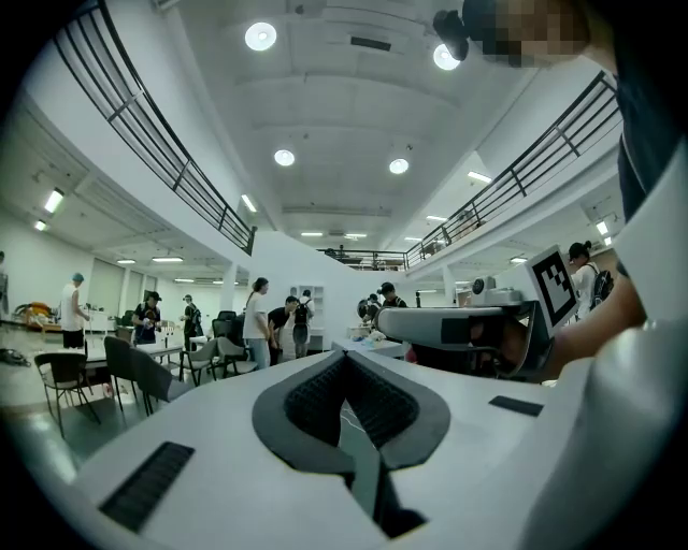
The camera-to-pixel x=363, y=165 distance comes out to 5.09 metres.
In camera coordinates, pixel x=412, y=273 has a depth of 6.31 metres.
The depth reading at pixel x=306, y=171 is 5.37 metres.
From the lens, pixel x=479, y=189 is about 4.89 metres away.
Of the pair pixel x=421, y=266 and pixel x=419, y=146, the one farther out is pixel x=421, y=266.
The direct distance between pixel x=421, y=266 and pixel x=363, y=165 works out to 4.18 metres.
